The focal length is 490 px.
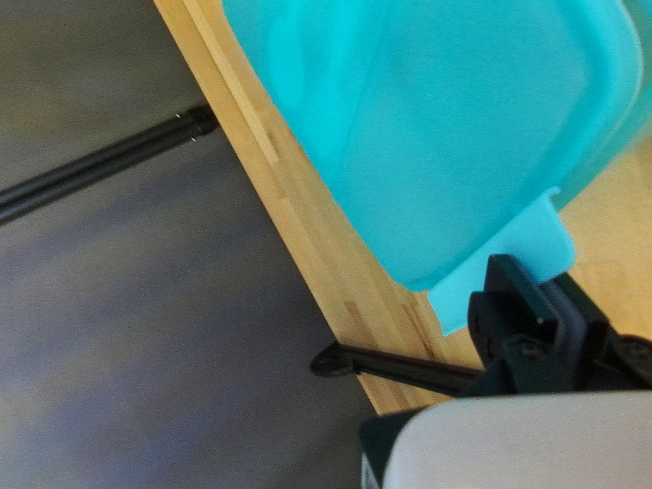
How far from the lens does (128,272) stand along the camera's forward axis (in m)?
0.669

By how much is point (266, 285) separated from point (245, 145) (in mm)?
249

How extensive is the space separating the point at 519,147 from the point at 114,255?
0.633m

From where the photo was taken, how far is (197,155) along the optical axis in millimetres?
723

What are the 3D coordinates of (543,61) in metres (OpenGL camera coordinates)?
(0.051, 0.043, -0.116)

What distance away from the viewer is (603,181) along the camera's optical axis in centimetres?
25.2

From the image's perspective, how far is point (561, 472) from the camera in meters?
0.068

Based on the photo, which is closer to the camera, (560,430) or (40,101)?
(560,430)

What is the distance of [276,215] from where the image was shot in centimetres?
59.8

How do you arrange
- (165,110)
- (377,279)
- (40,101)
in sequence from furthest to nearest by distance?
(165,110) > (40,101) > (377,279)

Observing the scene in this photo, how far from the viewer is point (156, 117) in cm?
71.3

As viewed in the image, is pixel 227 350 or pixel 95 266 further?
pixel 227 350

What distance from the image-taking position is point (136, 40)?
2.320 ft

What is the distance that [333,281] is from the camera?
1.841ft

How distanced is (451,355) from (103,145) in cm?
68.3

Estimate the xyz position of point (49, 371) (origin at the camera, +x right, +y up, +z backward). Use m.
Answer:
(-0.351, -0.162, -0.620)

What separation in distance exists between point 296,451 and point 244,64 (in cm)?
55.2
